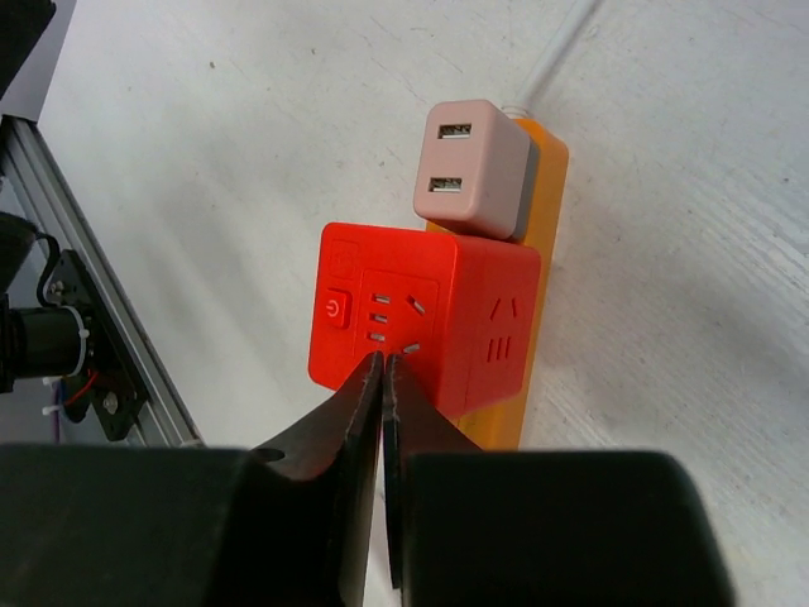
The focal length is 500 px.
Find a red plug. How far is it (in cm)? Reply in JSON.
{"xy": [448, 300], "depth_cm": 14.5}
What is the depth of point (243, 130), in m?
0.34
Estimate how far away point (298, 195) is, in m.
0.31
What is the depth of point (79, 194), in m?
0.49
